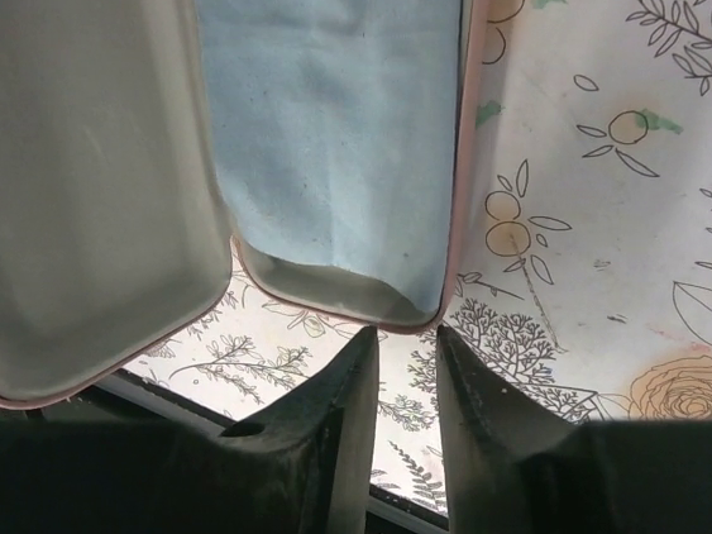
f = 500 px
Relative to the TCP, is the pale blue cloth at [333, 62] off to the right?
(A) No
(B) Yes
(A)
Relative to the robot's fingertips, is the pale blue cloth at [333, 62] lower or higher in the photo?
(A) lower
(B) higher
(B)
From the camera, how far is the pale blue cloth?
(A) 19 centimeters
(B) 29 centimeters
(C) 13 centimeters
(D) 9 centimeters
(C)
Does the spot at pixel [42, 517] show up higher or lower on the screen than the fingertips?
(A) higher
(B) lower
(B)
